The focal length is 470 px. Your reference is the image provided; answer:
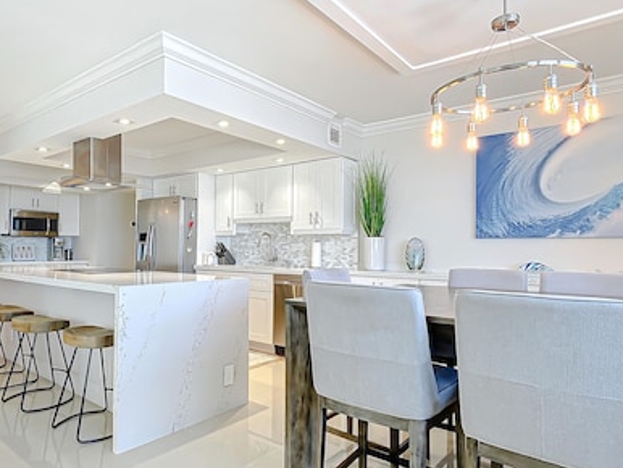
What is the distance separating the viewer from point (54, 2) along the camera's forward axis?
247 cm

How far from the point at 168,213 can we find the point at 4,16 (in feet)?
12.2

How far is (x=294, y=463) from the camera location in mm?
2122

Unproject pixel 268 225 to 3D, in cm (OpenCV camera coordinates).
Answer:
(-61, -11, 618)

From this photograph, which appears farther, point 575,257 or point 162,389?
point 575,257

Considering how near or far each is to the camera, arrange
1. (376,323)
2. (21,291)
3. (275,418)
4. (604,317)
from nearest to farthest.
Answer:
(604,317)
(376,323)
(275,418)
(21,291)

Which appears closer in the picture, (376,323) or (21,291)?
(376,323)

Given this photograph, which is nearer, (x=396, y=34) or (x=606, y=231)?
(x=396, y=34)

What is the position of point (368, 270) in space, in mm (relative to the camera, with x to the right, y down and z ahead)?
(561, 387, 5076)

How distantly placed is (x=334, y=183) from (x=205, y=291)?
2.50m

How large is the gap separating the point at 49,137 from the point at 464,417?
4.10 m

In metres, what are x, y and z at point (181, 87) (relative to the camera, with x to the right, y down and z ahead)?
(-0.91, -1.01, 3.14)

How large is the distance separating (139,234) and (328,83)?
3823mm

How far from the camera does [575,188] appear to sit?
4302mm

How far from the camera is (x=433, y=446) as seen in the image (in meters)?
2.97

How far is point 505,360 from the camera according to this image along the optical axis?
1506 millimetres

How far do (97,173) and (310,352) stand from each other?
9.81 feet

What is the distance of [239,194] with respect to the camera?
6073mm

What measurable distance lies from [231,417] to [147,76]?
2452 millimetres

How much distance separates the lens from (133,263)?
7.54 m

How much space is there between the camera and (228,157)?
575 centimetres

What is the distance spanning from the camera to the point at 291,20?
9.25ft

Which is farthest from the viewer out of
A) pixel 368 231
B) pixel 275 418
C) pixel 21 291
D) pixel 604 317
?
pixel 368 231
